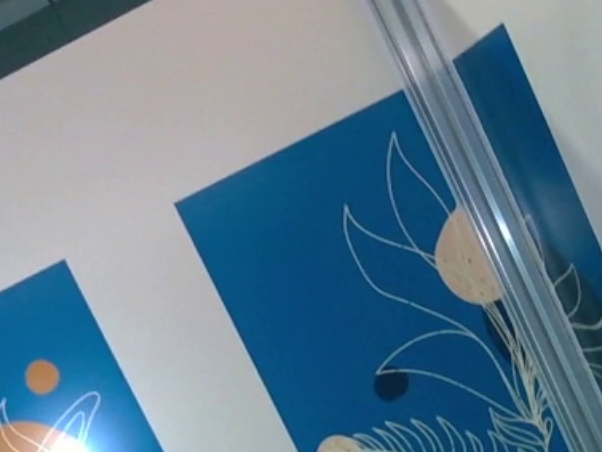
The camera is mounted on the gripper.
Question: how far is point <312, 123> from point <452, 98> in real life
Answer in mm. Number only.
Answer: 133

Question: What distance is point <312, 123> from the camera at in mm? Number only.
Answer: 635

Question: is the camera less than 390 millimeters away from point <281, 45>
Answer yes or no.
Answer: no

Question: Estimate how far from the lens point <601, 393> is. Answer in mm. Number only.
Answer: 617

